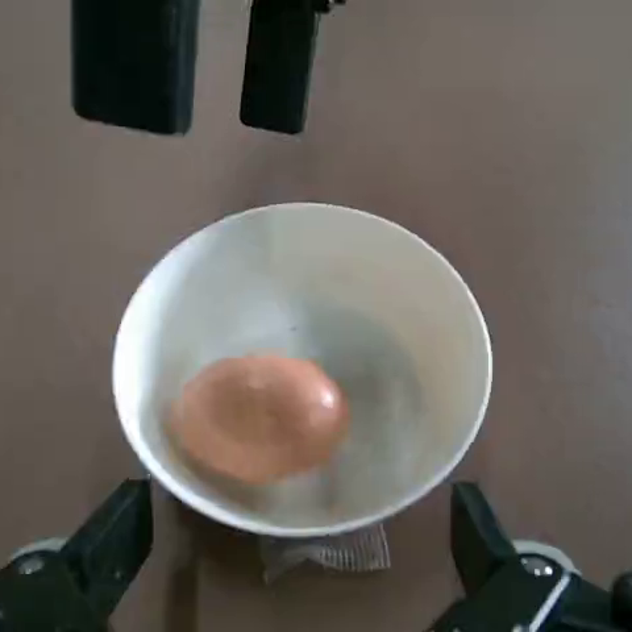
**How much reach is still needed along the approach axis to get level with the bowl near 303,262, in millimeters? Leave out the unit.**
40

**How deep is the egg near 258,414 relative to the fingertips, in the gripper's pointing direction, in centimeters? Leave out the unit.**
1.0

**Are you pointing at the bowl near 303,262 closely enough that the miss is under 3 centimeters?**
No

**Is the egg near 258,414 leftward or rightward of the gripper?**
left

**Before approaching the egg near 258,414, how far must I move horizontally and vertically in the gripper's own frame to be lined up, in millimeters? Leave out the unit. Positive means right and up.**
[-15, 20]

